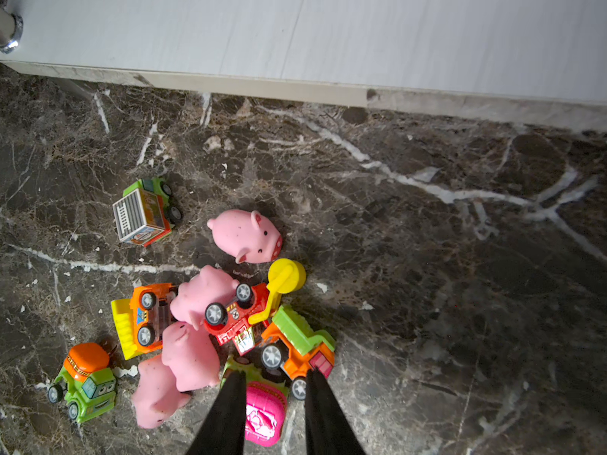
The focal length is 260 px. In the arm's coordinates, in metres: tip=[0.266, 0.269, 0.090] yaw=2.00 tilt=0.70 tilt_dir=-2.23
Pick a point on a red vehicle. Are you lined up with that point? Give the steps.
Red vehicle: at (228, 325)
Where the gripper would land if it went straight down: (306, 343)
Gap right in the image ~ -0.049 m
Gap up in the image ~ 0.007 m
Image right, in the arm's axes = (cos(yaw), sin(yaw)) = (cos(2.00), sin(2.00)) = (-0.416, 0.909)
Image up, in the arm's axes = (-sin(yaw), cos(yaw)) = (-0.909, -0.416)
Move = gap right * image right + gap up * image up = -0.049 * (-0.416, 0.909) + 0.007 * (-0.909, -0.416) = (0.014, -0.047) m
Goal = tip + move = (0.266, 0.269) + (0.014, -0.047) = (0.280, 0.222) m
Length of the move = sqrt(0.014**2 + (-0.047)**2) = 0.049 m
Lined up (within 0.02 m)? 0.049 >= 0.02, so no
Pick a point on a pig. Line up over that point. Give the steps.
Pig: at (246, 234)
Where the gripper would land if it went straight down: (306, 343)
Gap right in the image ~ -0.038 m
Gap up in the image ~ 0.059 m
Image right, in the arm's axes = (cos(yaw), sin(yaw)) = (cos(2.00), sin(2.00)) = (-0.416, 0.909)
Image up, in the arm's axes = (-sin(yaw), cos(yaw)) = (-0.909, -0.416)
Move = gap right * image right + gap up * image up = -0.038 * (-0.416, 0.909) + 0.059 * (-0.909, -0.416) = (-0.038, -0.059) m
Goal = tip + move = (0.266, 0.269) + (-0.038, -0.059) = (0.228, 0.210) m
Length of the move = sqrt((-0.038)**2 + (-0.059)**2) = 0.070 m
Lined up to begin with (within 0.02 m)? 0.070 >= 0.02, so no
